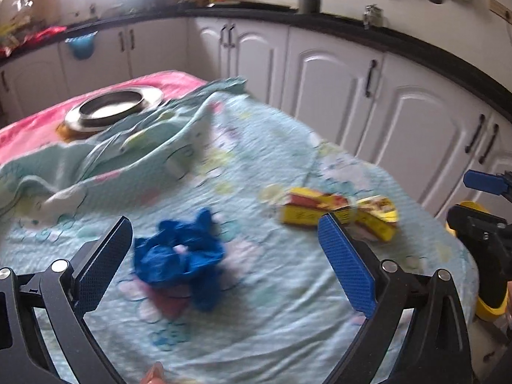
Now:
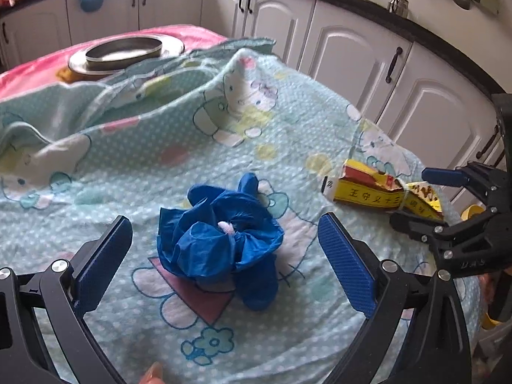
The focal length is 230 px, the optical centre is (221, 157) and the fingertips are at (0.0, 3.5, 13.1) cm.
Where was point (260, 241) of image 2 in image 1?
[204, 258]
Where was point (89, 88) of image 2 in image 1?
[82, 146]
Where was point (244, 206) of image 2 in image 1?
[194, 234]
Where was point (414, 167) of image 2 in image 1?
[378, 180]
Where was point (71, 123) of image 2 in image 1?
[70, 175]
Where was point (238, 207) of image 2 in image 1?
[190, 235]
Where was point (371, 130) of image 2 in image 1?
[331, 153]
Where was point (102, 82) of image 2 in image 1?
[93, 140]
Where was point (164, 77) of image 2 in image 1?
[143, 131]
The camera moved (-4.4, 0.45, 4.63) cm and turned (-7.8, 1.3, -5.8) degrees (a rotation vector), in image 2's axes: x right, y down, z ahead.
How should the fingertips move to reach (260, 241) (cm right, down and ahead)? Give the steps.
Same point in image 1: (204, 258)
Lens distortion: small
With the camera's turn undone = (204, 258) rotated by (7.8, -1.3, 5.8) degrees = (192, 220)
Disparity in x = 192 − 260 = -68 px
Pixels from centre = 192 − 221 = -29 px
Depth = (focal length × move right − pixels from centre × move ahead) ÷ disparity = (230 × (-4.4) − (-29) × 4.63) ÷ (-68) = (-1012 − (-134.27)) ÷ (-68) = -877.73 ÷ (-68) = 12.9 cm
Right of the camera ≈ 2.3 cm
Down from the camera ≈ 5.0 cm
From the fingertips = (right, down, depth) − fingertips = (2.3, 5.0, 12.9) − (0.0, 3.5, 13.1) = (2.3, 1.5, -0.2) cm
Between the fingers? maybe
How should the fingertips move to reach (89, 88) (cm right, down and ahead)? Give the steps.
Same point in image 1: (82, 146)
Lens distortion: too large to triangulate
Estimated depth ≈ 19.8 cm
Right of the camera ≈ -13.5 cm
Down from the camera ≈ -7.0 cm
From the fingertips = (right, down, depth) − fingertips = (-13.5, -7.0, 19.8) − (0.0, 3.5, 13.1) = (-13.5, -10.5, 6.7) cm
Between the fingers? no
